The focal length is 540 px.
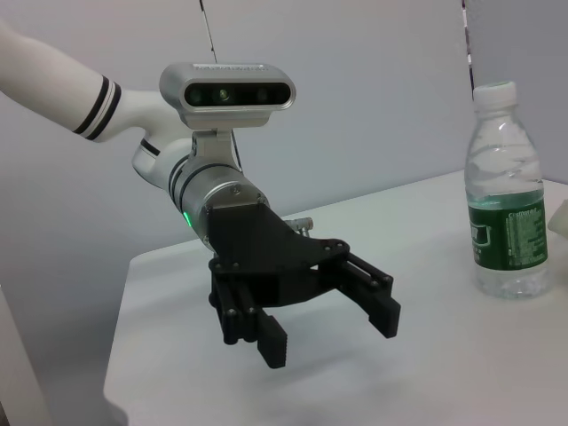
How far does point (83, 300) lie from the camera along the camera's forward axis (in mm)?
858

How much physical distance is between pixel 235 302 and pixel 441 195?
22.32 inches

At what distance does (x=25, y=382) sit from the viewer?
892 mm

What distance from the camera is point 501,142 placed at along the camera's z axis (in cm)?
42.9

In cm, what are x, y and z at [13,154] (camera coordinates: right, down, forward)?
(-39.9, -8.6, 78.3)

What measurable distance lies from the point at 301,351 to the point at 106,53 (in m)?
0.541

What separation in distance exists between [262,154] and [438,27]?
0.351 metres

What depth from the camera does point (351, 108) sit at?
2.868ft

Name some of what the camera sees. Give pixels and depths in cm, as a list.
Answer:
- bottle (506,212): 43.4 cm

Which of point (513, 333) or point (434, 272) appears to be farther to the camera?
point (434, 272)

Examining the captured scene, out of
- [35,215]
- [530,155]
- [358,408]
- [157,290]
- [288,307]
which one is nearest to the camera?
[358,408]

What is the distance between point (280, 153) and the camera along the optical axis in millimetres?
868

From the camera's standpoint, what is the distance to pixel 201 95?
36.1 cm

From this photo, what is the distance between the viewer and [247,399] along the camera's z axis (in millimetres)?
399

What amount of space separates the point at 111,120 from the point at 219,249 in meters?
0.236

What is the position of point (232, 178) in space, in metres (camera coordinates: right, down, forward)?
(-0.043, -0.027, 0.405)

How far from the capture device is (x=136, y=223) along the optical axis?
2.775 feet

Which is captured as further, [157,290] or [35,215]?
[35,215]
